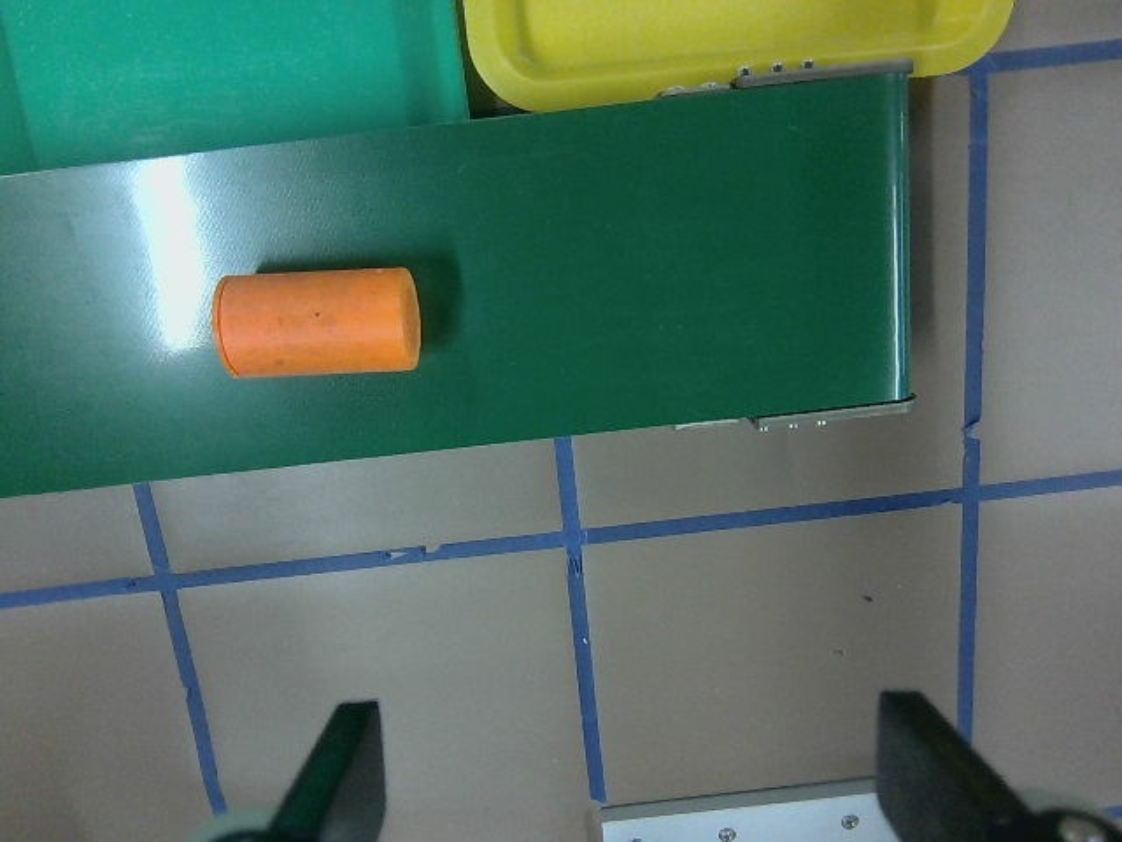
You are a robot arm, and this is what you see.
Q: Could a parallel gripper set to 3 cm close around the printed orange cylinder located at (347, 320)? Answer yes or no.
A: No.
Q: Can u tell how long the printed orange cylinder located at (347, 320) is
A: 8.8 cm.
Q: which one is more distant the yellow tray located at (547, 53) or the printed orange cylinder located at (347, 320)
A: The yellow tray.
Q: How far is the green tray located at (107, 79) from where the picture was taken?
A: 41.7 cm.
